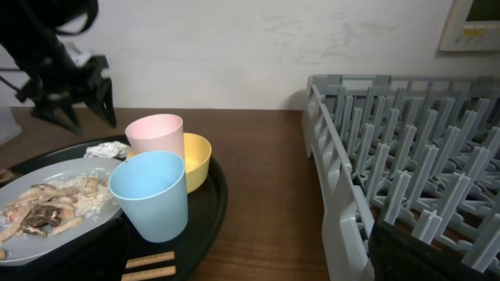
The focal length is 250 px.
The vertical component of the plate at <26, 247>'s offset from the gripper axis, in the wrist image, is 0.16 m down.
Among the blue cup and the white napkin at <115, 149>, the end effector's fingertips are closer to the blue cup.
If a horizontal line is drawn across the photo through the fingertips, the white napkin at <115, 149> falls above it.
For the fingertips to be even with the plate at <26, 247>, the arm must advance 0.13 m.
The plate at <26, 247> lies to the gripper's left.
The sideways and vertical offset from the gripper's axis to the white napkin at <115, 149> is 0.23 m left and 0.12 m down.
